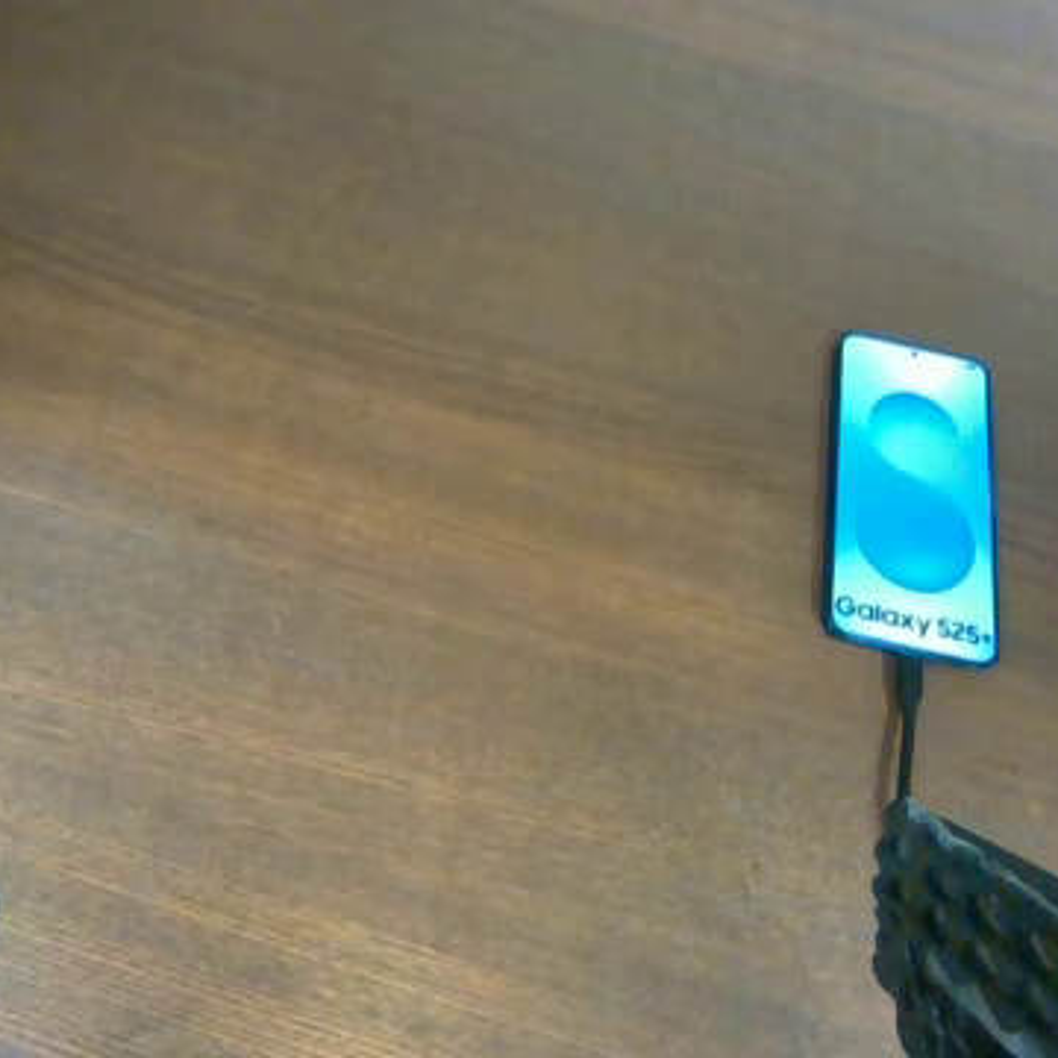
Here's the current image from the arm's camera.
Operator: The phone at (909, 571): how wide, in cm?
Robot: 7.9 cm
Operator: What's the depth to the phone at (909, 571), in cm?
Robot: 41.3 cm
